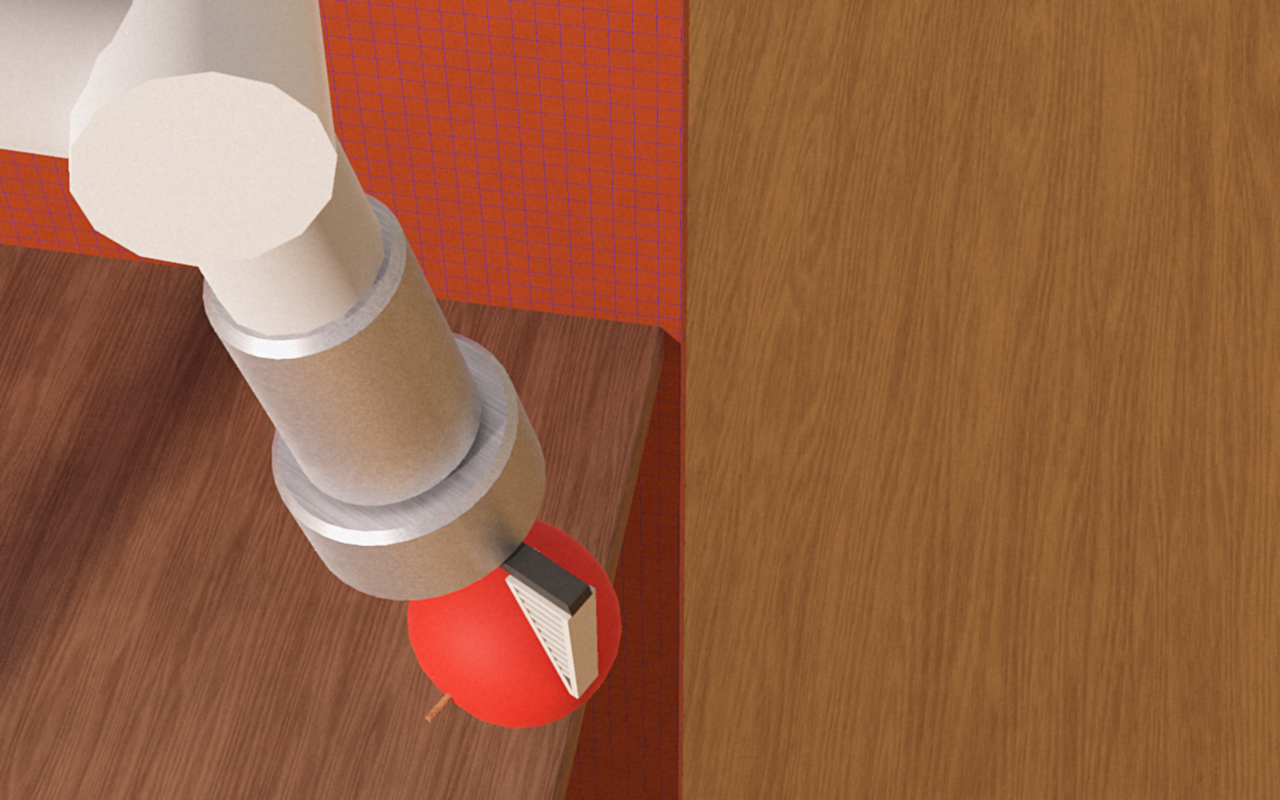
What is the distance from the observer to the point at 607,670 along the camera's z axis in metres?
0.723

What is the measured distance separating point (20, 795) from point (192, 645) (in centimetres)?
11.3

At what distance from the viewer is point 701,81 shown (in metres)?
2.440

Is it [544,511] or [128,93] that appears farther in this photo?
[544,511]

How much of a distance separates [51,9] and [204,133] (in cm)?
4.1

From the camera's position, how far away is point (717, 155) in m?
2.367

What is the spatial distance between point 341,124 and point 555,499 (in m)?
0.230

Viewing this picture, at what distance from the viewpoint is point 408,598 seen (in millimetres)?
637

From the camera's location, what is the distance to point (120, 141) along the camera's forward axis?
0.480 meters

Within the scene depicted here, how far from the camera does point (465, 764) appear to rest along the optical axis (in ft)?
3.651

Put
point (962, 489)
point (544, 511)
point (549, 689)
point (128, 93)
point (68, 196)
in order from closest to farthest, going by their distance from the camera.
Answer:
point (128, 93)
point (549, 689)
point (544, 511)
point (68, 196)
point (962, 489)

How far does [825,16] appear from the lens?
2.506m

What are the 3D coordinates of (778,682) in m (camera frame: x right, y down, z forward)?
(0.118, 0.242, 1.953)

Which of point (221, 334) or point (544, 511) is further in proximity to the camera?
point (544, 511)

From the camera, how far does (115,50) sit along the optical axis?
0.480 m

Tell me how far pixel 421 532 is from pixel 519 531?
0.037 metres

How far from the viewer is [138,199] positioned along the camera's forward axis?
19.41 inches

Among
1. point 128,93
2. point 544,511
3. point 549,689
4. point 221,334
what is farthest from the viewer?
point 544,511

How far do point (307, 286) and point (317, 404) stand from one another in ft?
0.135

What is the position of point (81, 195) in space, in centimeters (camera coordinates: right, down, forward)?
(-12.0, -4.4, 48.9)

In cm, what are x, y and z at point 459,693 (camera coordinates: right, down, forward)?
(-5.6, 9.2, 71.3)

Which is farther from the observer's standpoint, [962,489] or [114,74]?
[962,489]
